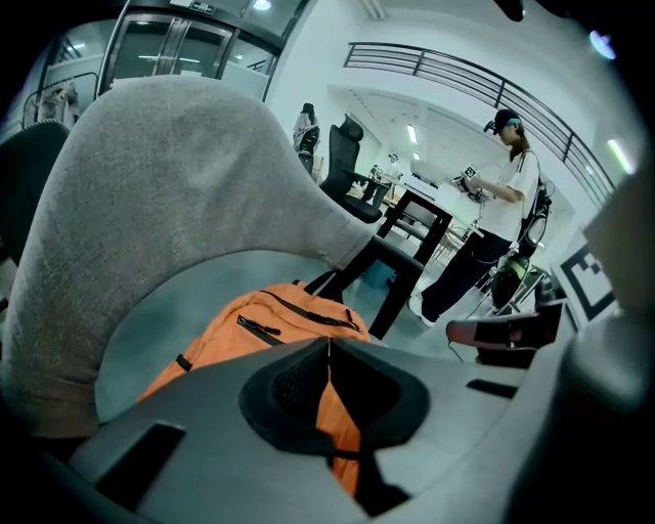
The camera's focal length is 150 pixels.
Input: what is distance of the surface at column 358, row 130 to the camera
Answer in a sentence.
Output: From the lens, the surface at column 358, row 130 is about 117.6 cm away.
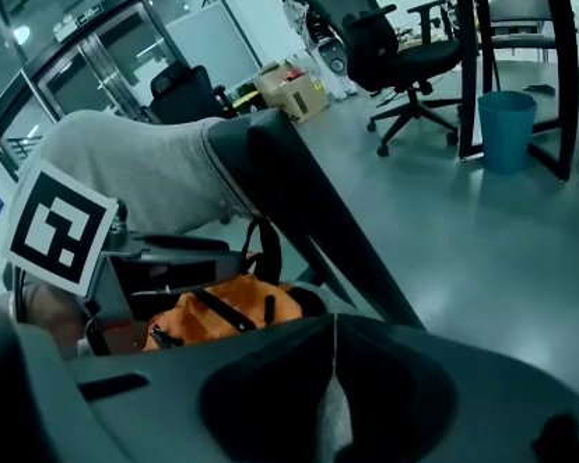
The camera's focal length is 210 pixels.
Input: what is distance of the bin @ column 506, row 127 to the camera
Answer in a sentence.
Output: From the lens, the bin @ column 506, row 127 is about 41.5 cm away.
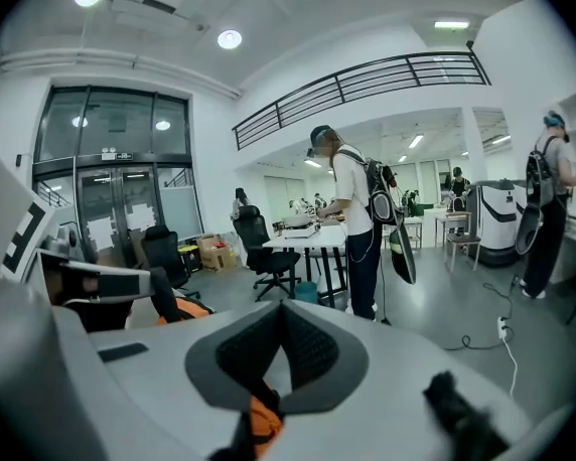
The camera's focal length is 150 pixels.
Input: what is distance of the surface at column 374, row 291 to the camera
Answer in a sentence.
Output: From the lens, the surface at column 374, row 291 is about 105.3 cm away.
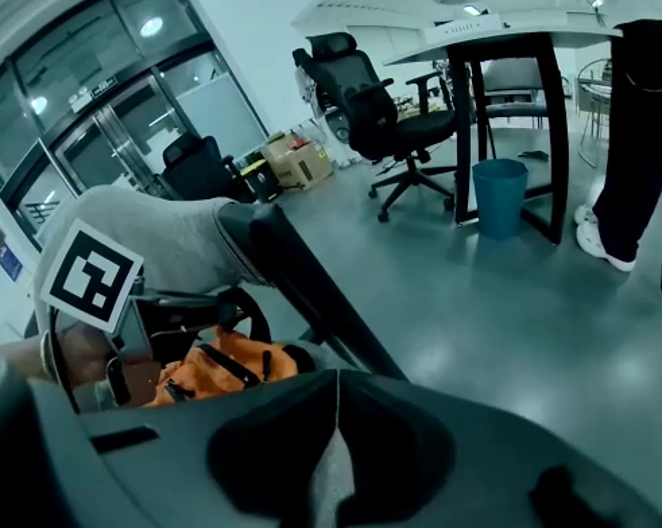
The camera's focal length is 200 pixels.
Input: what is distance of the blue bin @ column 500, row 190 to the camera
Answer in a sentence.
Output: From the lens, the blue bin @ column 500, row 190 is about 57.6 cm away.
